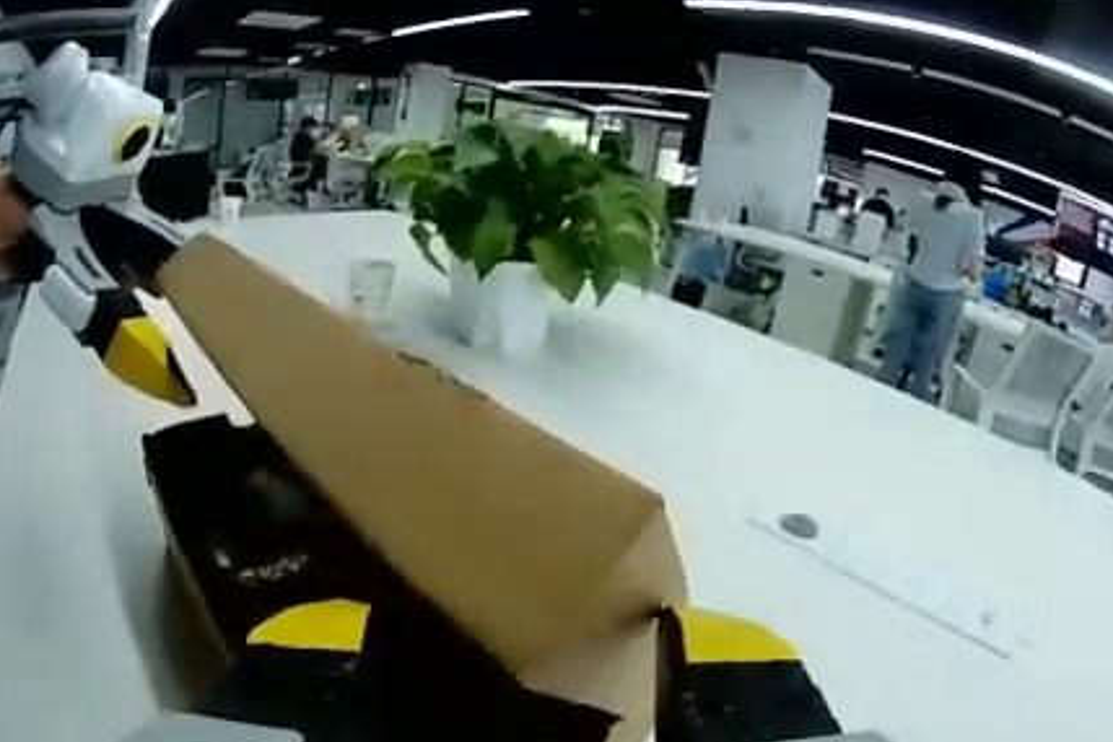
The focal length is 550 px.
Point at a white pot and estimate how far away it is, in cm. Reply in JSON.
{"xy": [499, 312], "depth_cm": 70.5}
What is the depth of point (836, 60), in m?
4.158
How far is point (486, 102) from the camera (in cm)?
567.8
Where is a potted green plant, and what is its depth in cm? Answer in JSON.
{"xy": [538, 221], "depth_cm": 63.6}
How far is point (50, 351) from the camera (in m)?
0.522
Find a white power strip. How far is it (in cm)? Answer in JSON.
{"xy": [891, 577], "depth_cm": 36.3}
